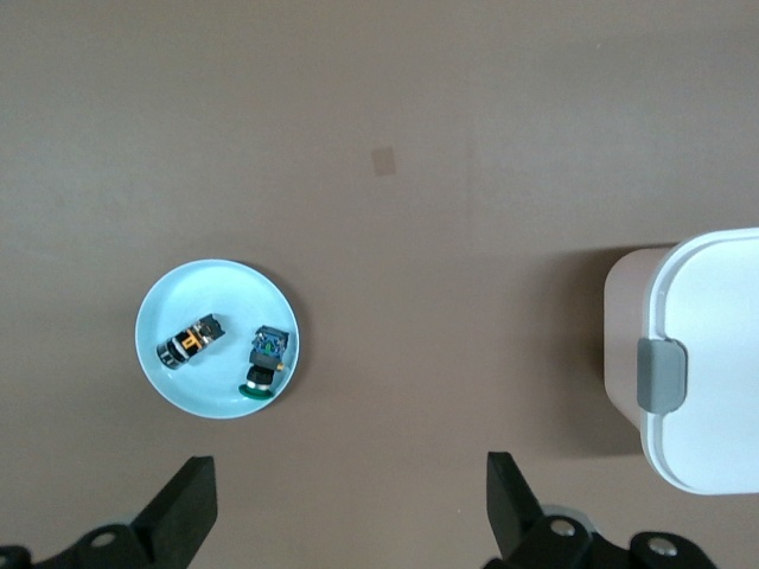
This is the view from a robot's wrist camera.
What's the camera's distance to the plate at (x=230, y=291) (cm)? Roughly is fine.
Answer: 53 cm
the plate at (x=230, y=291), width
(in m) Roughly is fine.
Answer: 0.18 m
